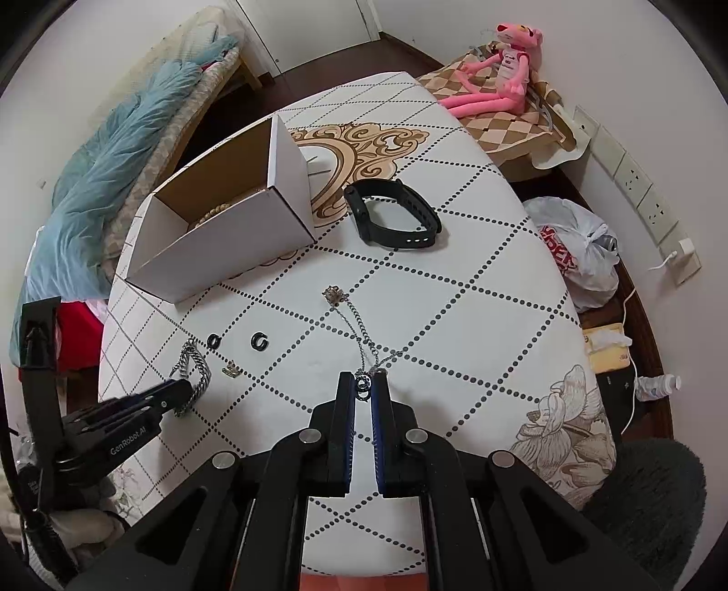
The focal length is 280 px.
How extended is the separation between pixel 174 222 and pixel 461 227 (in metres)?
0.32

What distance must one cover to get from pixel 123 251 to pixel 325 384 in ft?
1.59

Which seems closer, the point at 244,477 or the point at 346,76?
the point at 244,477

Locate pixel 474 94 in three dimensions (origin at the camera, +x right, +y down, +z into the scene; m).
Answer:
(0.301, -0.573, 0.539)

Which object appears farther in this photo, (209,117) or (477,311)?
(209,117)

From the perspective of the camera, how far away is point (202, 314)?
9.48 inches

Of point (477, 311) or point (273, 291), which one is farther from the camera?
point (273, 291)

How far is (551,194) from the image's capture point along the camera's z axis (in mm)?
586

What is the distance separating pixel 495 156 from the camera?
1.629 ft

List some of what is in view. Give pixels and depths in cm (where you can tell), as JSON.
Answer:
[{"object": "small pendant", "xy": [333, 294], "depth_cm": 20.1}, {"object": "black smart band", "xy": [391, 218]}, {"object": "blue quilt", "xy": [105, 182]}, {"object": "tied plastic bag", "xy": [578, 255], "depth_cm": 40.2}, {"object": "pink plush toy", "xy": [505, 64]}, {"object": "thin silver necklace", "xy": [360, 332]}]

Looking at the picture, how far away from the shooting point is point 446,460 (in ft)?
0.22

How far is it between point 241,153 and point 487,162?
0.24 metres

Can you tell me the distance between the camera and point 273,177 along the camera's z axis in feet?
0.54

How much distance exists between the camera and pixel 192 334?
0.24m

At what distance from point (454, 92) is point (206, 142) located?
1640 millimetres

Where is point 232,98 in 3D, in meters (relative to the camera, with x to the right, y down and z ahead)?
(-1.103, -1.805, 1.705)

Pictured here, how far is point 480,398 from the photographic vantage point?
15.1cm

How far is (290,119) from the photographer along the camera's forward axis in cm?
33.4
